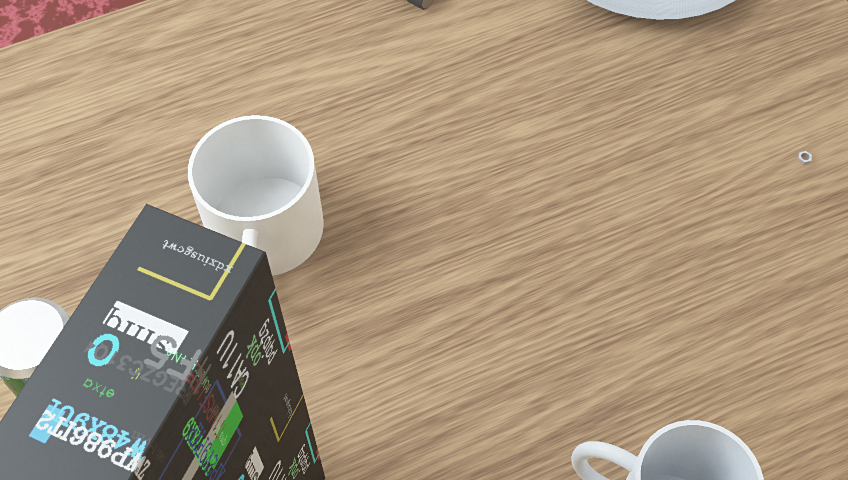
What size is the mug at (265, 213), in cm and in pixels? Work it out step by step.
Real span ≈ 11.7 cm
Edge pixels: (234, 119), (285, 271)
Span in pixels = √((285 − 234)² + (271 − 119)²) = 160 px
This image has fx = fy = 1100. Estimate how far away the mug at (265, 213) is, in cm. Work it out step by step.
Distance = focal length × real span / span in pixels = 1100 × 11.7 / 160 = 80.4 cm
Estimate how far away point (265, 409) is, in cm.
55.3
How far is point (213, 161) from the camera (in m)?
0.809
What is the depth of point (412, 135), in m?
0.885
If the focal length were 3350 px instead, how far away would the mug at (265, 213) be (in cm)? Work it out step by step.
Distance = focal length × real span / span in pixels = 3350 × 11.7 / 160 = 245.0 cm
